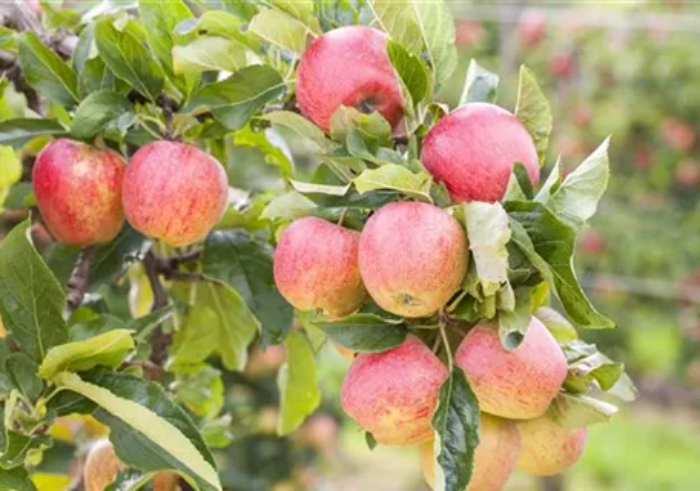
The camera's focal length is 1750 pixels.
- What is the distance between the camera and the red and yellow apple at (412, 258), in mm? Use a full sentence.
- The z-distance from the camera to the red and yellow apple at (412, 258) is 1080 millimeters.
- Distance of pixel (49, 367) relative to the green leaf at (553, 258), in mm? Use a full sentence.
- Taking depth into account, the green leaf at (553, 258) and pixel (49, 367) are 341 millimeters apart.
- Could you estimate how far the ripe apple at (478, 152) is from the camera, in mm? Use a full sentence.
- The ripe apple at (478, 152) appears at a camera distance of 1115 millimeters.
